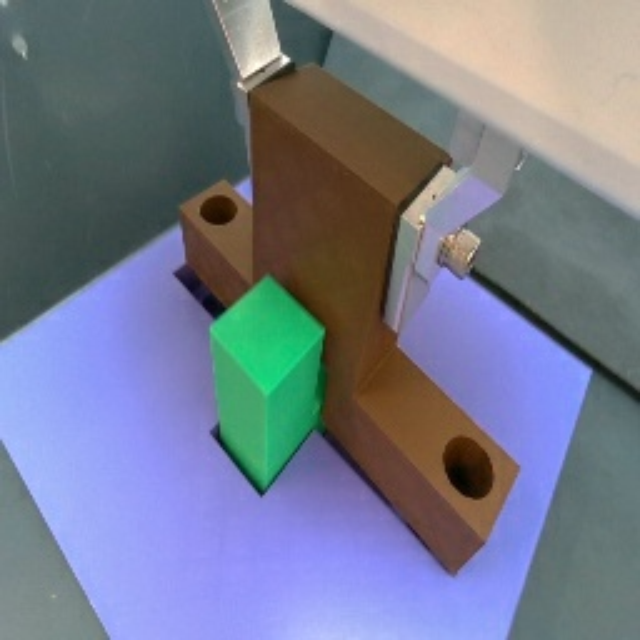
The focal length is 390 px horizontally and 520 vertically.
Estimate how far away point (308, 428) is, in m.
0.177
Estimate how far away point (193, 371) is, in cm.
19.2
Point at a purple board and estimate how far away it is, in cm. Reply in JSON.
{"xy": [108, 406], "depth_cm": 17.7}
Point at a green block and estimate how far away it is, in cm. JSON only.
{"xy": [268, 351], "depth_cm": 13.6}
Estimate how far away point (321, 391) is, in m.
0.167
